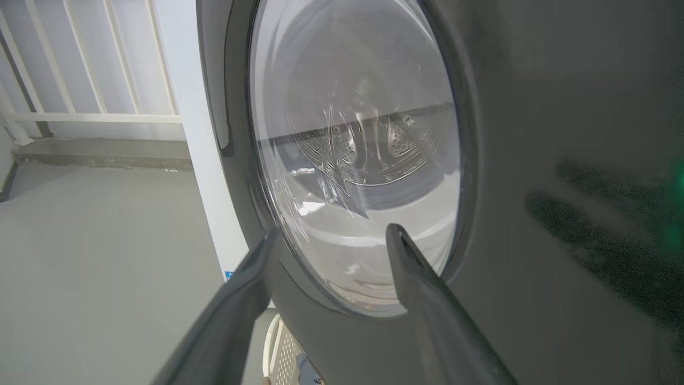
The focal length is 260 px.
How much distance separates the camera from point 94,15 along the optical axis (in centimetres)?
98.9

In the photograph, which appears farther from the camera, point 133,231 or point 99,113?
point 99,113

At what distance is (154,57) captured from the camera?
1.08 m

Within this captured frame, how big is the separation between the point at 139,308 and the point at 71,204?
2.293 feet

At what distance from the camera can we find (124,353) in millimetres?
516

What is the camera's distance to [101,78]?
1115 mm

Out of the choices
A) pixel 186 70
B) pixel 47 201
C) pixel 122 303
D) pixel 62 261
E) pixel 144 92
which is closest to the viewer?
pixel 186 70

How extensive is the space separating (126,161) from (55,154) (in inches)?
14.56

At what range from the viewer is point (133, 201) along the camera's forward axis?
1004mm

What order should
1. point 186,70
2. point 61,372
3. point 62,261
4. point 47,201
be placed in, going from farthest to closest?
point 47,201
point 62,261
point 61,372
point 186,70

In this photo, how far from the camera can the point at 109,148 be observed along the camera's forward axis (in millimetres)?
1254

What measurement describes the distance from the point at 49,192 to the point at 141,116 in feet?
1.56

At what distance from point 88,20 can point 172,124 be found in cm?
50.8

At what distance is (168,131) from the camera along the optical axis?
134.3 centimetres

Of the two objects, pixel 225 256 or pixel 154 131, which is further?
pixel 154 131

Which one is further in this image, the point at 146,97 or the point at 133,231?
the point at 146,97

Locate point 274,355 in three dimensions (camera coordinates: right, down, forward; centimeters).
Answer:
(-10.3, 25.9, 40.8)

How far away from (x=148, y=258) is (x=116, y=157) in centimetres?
74.4

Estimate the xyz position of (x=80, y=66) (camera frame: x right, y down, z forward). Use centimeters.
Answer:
(-112.5, -53.2, 108.0)

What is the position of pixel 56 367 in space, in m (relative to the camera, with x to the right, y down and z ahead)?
(-0.559, 0.352, 0.479)

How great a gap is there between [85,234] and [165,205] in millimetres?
248

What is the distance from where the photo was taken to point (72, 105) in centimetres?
116.0

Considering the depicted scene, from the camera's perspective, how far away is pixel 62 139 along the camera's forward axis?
1.33 metres
